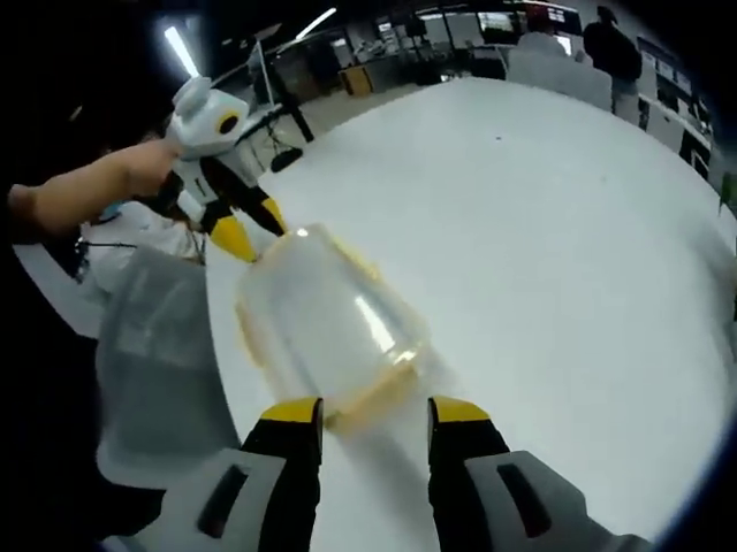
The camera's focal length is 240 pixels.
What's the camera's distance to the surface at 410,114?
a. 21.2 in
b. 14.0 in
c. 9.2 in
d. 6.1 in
a
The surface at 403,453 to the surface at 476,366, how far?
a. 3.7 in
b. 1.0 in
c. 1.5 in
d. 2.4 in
a
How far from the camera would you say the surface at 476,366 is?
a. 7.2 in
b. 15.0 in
a
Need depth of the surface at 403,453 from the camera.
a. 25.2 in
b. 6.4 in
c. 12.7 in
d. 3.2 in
b
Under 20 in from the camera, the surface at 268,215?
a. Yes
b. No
a
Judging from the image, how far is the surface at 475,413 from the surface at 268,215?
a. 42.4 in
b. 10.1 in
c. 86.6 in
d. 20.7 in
b
